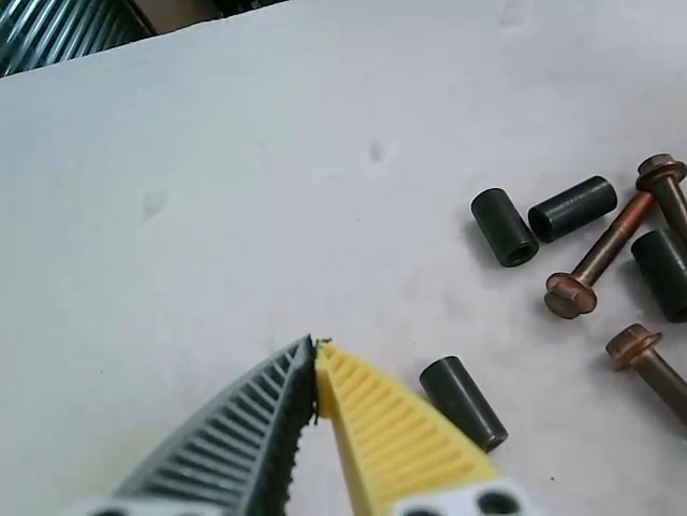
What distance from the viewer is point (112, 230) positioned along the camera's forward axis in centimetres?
32.9

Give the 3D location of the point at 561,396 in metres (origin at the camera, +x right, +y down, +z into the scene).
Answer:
(0.090, 0.056, 0.202)

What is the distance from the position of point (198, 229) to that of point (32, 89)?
12.18 inches

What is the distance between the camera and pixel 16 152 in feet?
1.374

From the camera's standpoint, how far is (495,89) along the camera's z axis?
0.314 meters

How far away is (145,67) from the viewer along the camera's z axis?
445 mm

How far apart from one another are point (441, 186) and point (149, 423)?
0.657 feet

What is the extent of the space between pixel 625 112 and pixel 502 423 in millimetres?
194

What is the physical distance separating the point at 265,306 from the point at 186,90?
235mm

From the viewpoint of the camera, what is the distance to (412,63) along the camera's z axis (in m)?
0.348

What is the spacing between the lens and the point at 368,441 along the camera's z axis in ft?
0.318

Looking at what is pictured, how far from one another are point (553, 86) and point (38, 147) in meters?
0.406

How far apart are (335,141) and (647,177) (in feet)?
0.594

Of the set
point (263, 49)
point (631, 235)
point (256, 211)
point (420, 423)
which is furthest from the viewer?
point (263, 49)

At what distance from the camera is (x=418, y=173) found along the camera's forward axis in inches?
11.39

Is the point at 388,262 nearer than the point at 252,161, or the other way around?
the point at 388,262

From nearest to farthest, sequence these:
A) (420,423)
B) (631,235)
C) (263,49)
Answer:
(420,423), (631,235), (263,49)

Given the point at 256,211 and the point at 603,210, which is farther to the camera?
the point at 256,211

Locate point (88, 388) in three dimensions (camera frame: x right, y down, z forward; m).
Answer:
(-0.138, 0.068, 0.262)

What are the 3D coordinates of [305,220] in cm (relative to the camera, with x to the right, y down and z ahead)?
(-2.4, -2.4, 29.1)

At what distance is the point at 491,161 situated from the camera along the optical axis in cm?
28.0

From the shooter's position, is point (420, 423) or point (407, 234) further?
point (407, 234)

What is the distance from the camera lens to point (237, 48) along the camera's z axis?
424 mm
